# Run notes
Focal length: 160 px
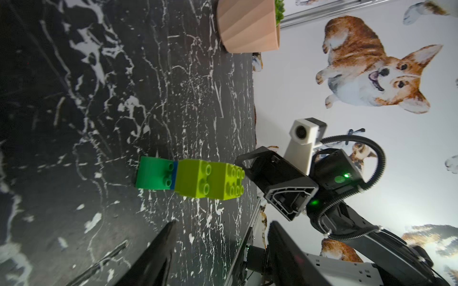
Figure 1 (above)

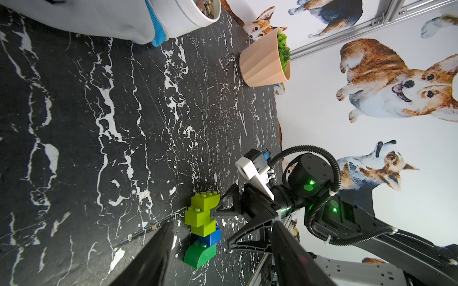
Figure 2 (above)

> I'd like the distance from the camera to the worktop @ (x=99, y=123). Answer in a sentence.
I'd estimate 18.7 centimeters.
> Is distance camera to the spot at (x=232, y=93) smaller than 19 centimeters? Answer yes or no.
No
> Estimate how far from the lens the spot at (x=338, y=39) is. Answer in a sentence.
That's 68.9 centimeters.
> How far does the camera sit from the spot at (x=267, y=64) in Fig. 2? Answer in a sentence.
The camera is 42.8 centimeters from the spot at (x=267, y=64) in Fig. 2.
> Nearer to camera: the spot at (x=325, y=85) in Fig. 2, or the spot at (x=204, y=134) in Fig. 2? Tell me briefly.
the spot at (x=204, y=134) in Fig. 2
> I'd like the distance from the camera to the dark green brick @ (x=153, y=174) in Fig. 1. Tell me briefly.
16.9 centimeters or so.
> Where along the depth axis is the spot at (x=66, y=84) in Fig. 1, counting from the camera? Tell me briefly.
11.7 centimeters or so.
